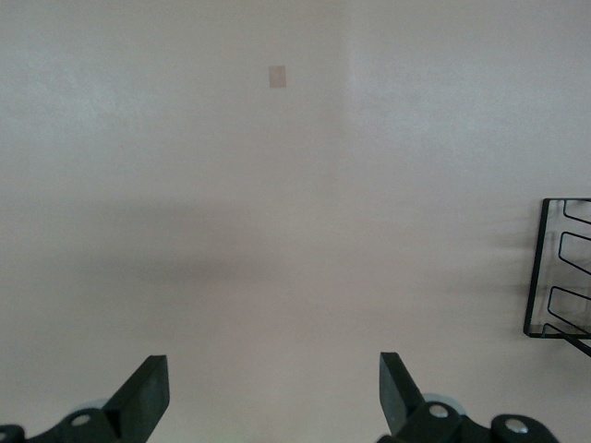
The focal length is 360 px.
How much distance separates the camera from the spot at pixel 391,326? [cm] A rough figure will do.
It's 58 centimeters away.

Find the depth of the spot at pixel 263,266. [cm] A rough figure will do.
57 centimeters from the camera.

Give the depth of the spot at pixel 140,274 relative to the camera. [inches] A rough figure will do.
23 inches, roughly.

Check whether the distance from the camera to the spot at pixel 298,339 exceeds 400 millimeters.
yes

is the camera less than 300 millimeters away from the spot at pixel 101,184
no

